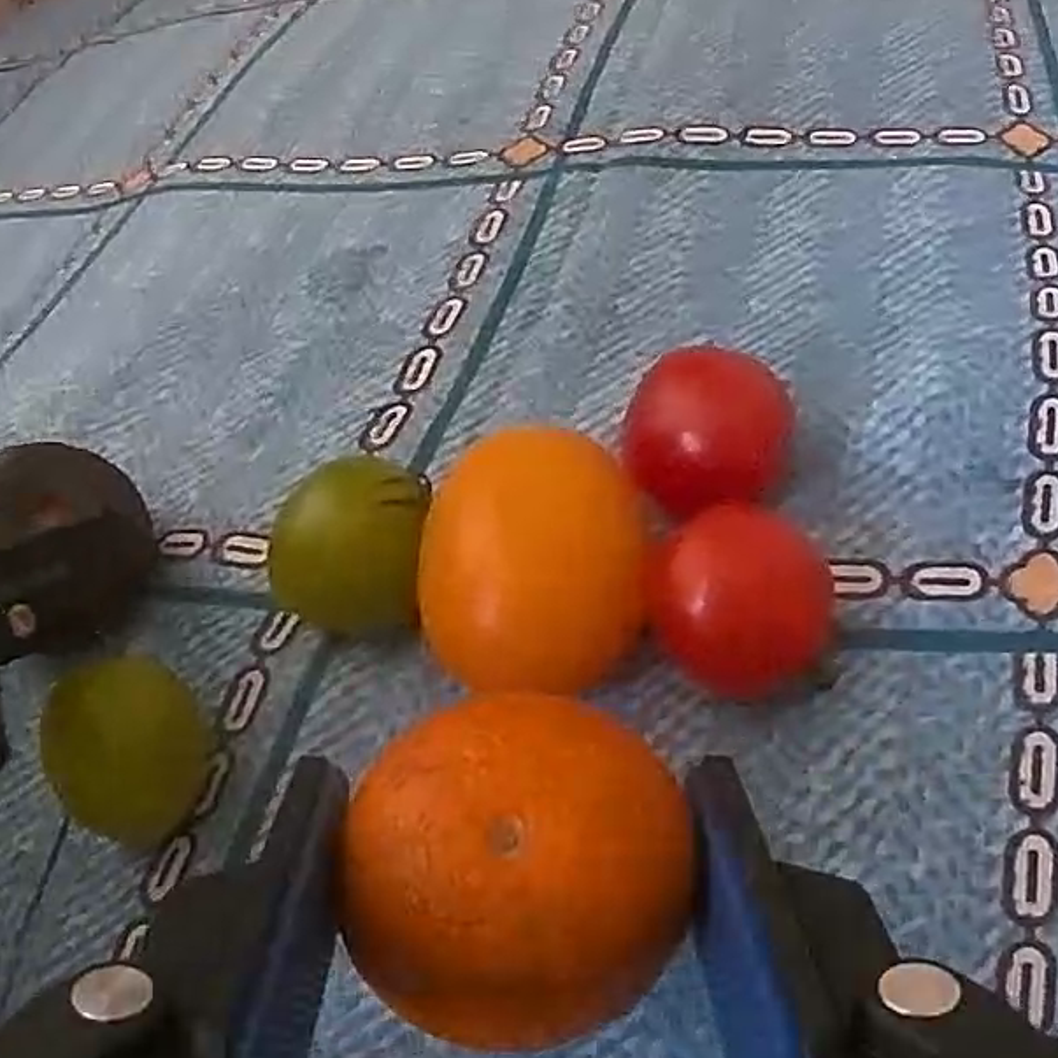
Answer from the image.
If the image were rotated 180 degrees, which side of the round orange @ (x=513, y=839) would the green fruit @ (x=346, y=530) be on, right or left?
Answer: right
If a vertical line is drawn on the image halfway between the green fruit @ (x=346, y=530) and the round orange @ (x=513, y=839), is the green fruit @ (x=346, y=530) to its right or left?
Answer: left
